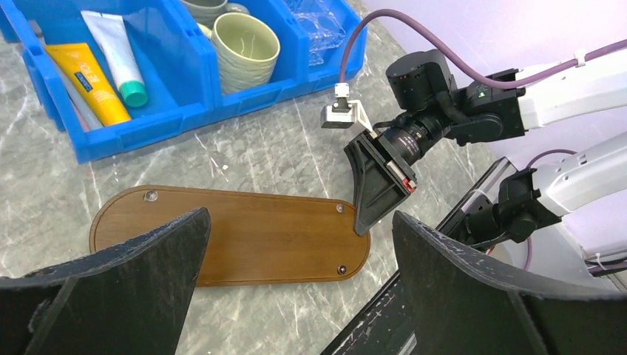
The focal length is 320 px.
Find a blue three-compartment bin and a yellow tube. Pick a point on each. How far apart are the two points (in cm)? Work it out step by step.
Blue three-compartment bin: at (188, 105), depth: about 37.8 cm
Yellow tube: at (72, 55), depth: about 38.5 cm
Difference in the image plane: about 15.7 cm
Depth difference = 38.5 - 37.8 = 0.7 cm
Straight-line distance = sqrt(difference in the image plane^2 + depth difference^2) = sqrt(15.7^2 + 0.7^2) = 15.7 cm
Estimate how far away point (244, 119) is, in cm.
47.5
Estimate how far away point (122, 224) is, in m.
0.31
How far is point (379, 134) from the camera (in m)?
0.40
